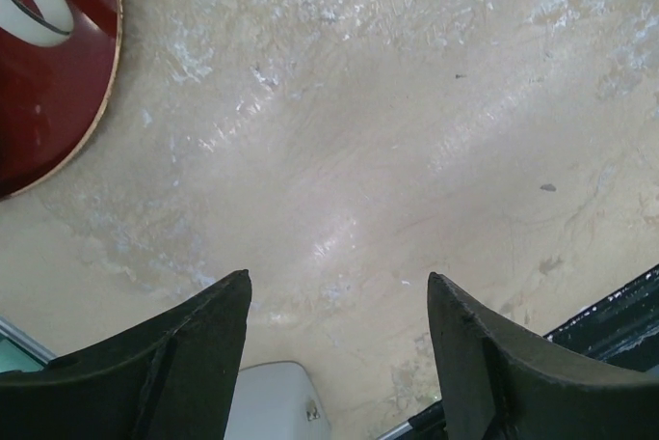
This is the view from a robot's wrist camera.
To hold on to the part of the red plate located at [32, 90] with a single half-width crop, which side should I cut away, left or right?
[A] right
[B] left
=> A
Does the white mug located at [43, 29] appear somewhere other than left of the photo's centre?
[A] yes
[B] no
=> B
